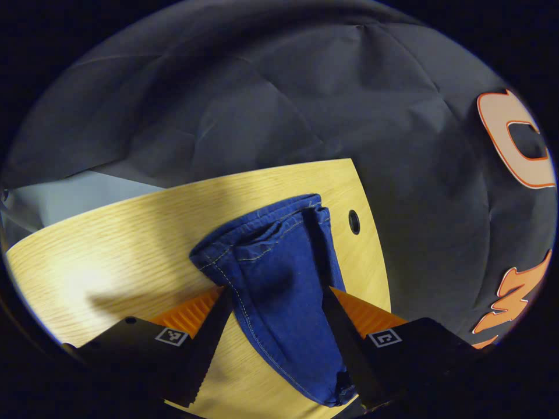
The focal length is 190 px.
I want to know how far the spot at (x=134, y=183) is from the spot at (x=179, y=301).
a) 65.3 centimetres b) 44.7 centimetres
a)
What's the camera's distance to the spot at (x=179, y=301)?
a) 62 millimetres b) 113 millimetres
b)
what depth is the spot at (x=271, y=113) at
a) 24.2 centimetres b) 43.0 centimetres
b)
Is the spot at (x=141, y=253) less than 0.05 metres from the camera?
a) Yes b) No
b)
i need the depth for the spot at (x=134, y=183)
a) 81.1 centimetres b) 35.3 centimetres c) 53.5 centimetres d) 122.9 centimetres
c)
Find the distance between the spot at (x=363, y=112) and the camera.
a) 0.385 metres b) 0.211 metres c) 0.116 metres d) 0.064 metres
a)
